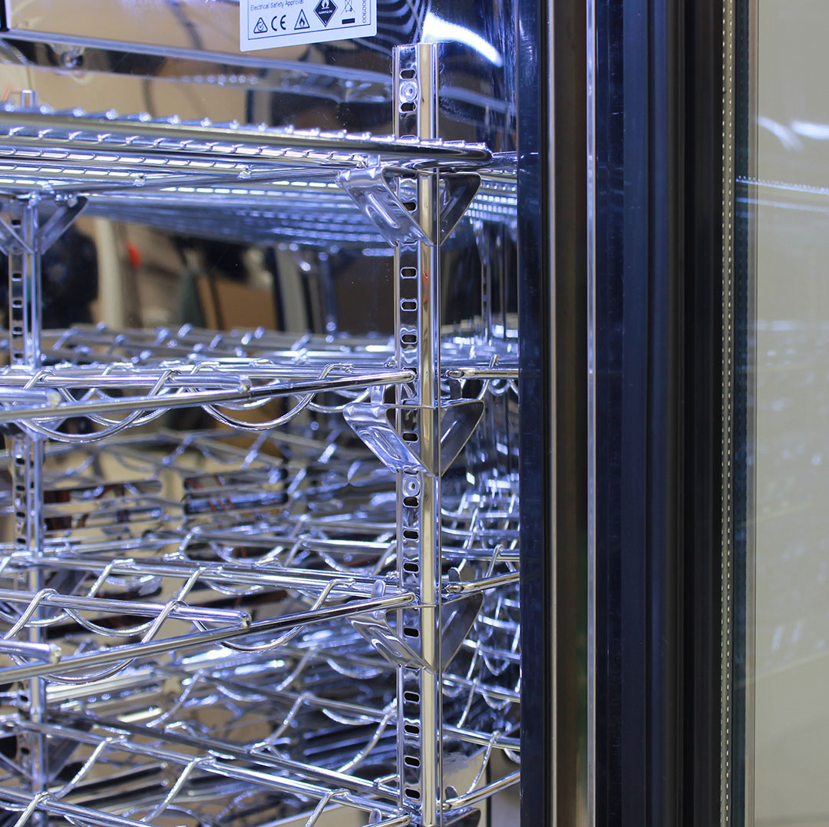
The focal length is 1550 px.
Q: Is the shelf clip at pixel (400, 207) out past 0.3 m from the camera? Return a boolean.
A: True
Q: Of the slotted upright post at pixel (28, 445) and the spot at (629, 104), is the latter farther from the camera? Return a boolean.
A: False
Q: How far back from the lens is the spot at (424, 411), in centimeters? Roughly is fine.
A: 67 cm.
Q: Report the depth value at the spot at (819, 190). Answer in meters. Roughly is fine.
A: 0.58 m.
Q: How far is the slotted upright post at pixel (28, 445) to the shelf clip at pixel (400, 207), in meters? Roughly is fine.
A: 0.29 m.
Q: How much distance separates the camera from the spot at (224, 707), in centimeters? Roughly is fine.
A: 88 cm.
